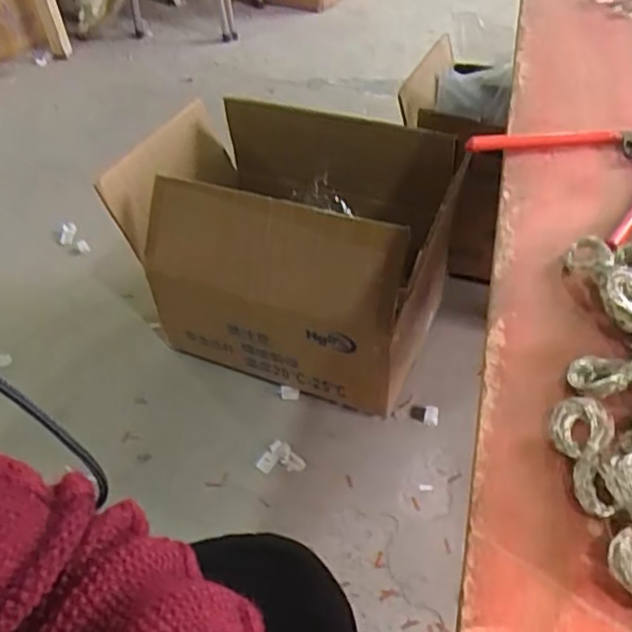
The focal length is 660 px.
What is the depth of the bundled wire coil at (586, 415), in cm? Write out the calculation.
Endpoints: (549, 427), (614, 427)
Actual size ≈ 2.9 cm
Size in the image = 614 - 549 = 65 px
Distance from the camera = focal length * actual size / size in the image = 660 * 2.9 / 65 = 29.4 cm
